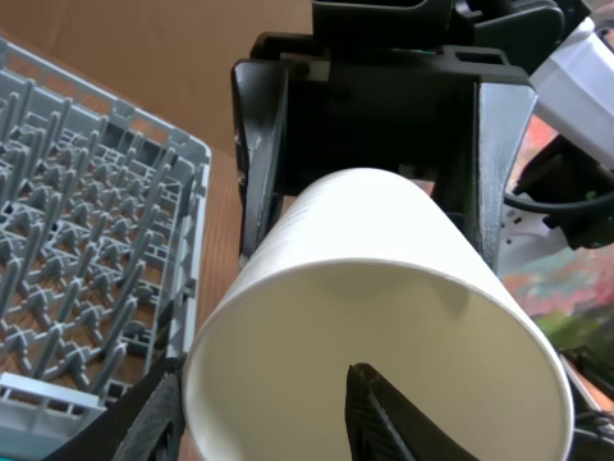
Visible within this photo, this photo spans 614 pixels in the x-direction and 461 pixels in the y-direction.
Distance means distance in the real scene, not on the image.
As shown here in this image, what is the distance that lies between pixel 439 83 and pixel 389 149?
3.4 cm

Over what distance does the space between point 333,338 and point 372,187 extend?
0.046 m

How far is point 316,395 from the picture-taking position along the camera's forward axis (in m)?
0.119

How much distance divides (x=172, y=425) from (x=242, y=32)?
0.847 metres

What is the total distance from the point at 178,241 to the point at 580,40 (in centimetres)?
46.4

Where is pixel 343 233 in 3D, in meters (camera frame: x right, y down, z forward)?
(0.007, 0.001, 0.085)

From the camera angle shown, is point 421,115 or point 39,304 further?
point 39,304

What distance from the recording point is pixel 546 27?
23.0cm

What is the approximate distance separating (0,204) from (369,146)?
45.0 centimetres

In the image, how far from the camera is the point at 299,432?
112 millimetres

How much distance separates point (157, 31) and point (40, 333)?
624mm

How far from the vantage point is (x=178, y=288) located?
1.527 feet

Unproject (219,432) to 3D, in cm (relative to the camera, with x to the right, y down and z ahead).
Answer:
(-2.1, 4.7, 9.6)

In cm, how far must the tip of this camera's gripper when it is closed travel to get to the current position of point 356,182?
6.4

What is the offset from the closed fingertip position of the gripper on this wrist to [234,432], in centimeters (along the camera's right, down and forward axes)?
(-0.8, 1.5, 0.5)

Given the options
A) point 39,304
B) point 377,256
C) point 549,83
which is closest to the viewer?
point 377,256

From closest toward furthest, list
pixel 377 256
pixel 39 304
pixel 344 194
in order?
pixel 377 256 → pixel 344 194 → pixel 39 304

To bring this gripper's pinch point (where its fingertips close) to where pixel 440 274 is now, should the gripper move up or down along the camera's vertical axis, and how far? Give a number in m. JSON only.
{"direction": "up", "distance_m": 0.026}

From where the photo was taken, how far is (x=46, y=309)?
398mm

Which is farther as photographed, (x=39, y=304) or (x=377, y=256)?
(x=39, y=304)

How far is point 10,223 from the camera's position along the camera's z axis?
0.444 meters

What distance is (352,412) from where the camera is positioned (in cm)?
9.1

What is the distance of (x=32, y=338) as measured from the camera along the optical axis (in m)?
0.363

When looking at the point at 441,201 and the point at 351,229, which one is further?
the point at 441,201

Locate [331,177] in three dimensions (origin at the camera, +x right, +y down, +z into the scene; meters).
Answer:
(0.008, -0.018, 0.141)

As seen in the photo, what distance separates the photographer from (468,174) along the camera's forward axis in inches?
5.76

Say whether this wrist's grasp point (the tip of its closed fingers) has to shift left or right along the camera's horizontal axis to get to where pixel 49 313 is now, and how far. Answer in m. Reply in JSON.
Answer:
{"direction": "left", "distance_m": 0.254}
